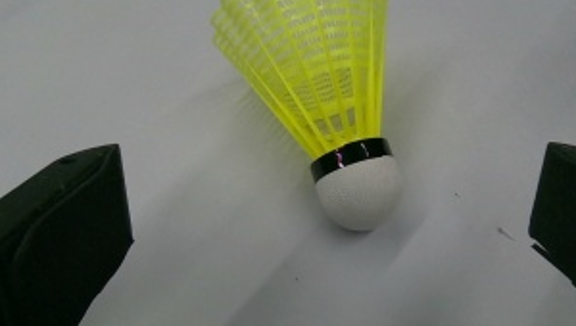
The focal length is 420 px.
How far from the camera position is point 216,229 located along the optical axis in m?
0.141

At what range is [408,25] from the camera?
19.1 cm

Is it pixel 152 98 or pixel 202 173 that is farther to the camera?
pixel 152 98

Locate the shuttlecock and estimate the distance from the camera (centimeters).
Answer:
(329, 83), 12.6 centimeters

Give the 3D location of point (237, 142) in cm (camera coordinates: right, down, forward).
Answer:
(-1.9, -0.8, 16.0)

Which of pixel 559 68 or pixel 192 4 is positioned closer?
pixel 559 68

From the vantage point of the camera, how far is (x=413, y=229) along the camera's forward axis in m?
0.137

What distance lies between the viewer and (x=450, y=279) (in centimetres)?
12.8

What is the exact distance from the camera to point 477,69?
17.4cm

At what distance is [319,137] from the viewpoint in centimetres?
12.7

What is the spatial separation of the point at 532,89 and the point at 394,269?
0.100 meters

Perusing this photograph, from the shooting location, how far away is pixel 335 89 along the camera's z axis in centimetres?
12.6

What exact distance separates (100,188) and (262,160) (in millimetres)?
80

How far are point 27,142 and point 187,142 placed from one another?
0.207ft

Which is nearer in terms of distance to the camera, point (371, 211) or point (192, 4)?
point (371, 211)

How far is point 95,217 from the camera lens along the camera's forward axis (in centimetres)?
7.9

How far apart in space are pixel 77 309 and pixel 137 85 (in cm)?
12.3

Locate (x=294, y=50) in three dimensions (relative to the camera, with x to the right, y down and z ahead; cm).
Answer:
(0.2, -3.4, 12.6)
